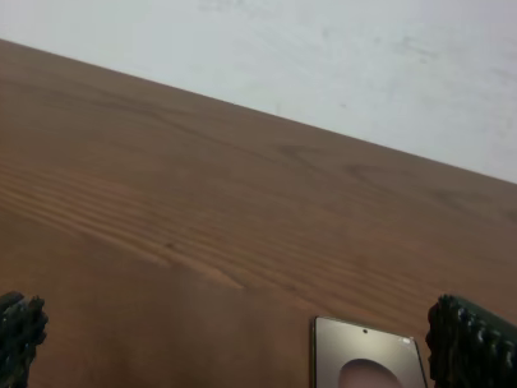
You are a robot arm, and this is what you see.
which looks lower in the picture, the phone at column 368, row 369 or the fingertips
The phone at column 368, row 369.
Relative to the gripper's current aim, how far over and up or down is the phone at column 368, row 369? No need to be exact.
0.09 m to the right, 0.17 m down.
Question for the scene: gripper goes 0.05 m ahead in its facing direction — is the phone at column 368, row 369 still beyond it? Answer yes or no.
Yes.
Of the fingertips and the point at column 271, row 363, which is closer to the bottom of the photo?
The point at column 271, row 363.
